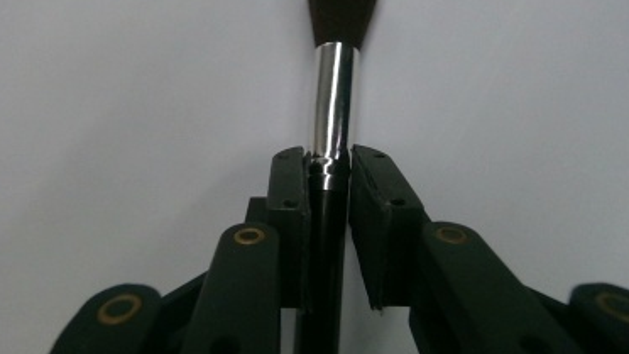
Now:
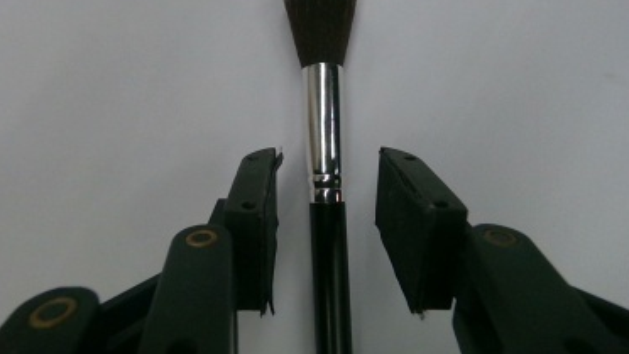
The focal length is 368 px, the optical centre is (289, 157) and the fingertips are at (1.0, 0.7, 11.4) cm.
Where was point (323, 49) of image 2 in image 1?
[340, 26]
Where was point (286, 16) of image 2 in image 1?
[307, 2]
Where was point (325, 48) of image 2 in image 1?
[342, 24]
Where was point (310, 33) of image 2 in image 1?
[328, 6]
